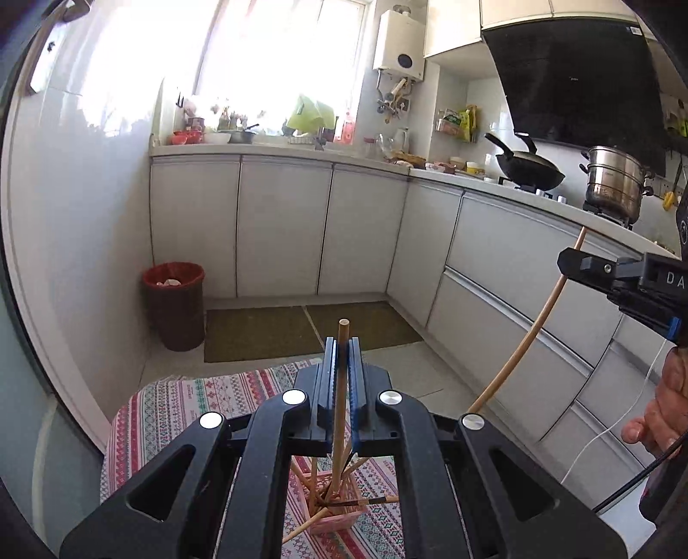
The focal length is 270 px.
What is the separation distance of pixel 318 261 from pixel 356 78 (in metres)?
1.33

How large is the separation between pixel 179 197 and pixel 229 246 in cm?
31.8

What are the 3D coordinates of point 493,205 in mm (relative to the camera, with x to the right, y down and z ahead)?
(527, -267, 804)

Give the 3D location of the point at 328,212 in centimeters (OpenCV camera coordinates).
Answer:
(-7.3, -31.4, 118.8)

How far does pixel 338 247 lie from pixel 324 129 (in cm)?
83.7

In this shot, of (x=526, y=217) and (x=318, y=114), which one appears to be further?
(x=318, y=114)

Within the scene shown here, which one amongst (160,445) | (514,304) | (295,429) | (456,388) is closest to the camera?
(295,429)

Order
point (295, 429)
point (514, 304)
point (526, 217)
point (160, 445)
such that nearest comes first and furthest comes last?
point (295, 429) → point (160, 445) → point (526, 217) → point (514, 304)

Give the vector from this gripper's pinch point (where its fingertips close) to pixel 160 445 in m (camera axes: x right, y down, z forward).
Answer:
(-0.338, 0.268, 0.196)

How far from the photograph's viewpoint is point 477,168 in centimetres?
129.1

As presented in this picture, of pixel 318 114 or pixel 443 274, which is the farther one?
pixel 318 114

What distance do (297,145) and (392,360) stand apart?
50.92 inches

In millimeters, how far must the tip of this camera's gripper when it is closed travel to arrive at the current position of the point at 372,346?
1084

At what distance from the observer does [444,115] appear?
1.32 meters

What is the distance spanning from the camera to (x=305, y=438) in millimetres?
63

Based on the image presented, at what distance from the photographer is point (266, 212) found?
3.556 ft

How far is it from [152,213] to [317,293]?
904 millimetres

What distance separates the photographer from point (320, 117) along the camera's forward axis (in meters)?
1.20

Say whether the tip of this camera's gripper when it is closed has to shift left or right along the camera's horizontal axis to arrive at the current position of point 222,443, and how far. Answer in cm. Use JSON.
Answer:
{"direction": "left", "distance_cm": 3.3}

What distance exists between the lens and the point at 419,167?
4.570ft

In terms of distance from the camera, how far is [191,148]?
831mm

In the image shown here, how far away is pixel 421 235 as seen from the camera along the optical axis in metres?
1.21

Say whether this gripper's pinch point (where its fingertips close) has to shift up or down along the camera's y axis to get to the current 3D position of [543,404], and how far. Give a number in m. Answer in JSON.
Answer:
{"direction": "down", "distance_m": 0.359}

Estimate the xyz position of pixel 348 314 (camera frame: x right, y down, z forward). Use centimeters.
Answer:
(2.0, 17.4, 138.5)

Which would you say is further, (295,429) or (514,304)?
(514,304)

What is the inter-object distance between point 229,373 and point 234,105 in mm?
1541

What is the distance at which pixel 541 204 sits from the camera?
23.82 inches
